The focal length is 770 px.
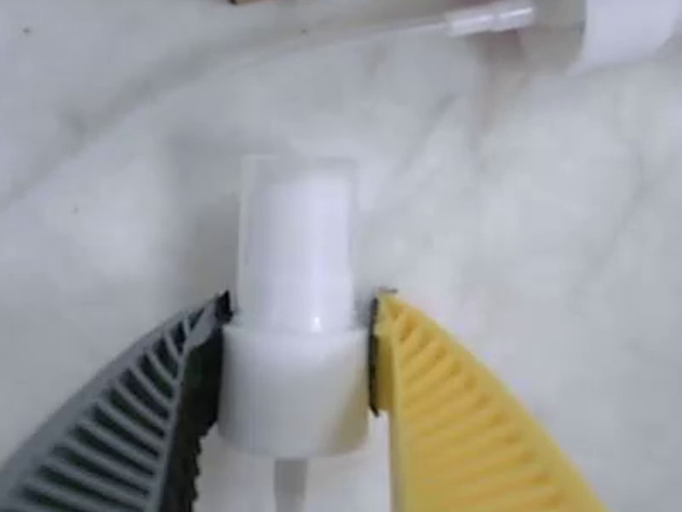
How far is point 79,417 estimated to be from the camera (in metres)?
0.099

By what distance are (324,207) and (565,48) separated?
51 mm

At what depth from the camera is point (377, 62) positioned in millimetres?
141

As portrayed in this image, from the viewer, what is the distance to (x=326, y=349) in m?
0.118

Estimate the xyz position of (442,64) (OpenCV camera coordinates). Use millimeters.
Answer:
(19, -36, 142)

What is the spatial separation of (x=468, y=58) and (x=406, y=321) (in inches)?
2.07

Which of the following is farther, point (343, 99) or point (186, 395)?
point (343, 99)

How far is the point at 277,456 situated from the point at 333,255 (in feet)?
0.108

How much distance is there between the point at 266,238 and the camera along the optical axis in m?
0.127

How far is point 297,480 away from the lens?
0.132 metres

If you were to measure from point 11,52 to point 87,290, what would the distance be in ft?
0.145

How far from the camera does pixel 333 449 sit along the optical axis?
4.68 inches

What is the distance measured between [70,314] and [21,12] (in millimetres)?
54

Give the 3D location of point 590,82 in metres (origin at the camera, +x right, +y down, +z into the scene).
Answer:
(0.047, -0.033, 0.144)

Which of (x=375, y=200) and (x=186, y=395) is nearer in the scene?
(x=186, y=395)

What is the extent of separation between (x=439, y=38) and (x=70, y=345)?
0.086m

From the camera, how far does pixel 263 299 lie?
0.401 feet

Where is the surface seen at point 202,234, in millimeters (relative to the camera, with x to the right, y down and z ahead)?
(-24, -4, 134)

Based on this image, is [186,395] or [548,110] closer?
[186,395]

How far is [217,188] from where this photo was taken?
13.6 centimetres

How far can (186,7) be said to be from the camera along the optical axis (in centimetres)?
13.7
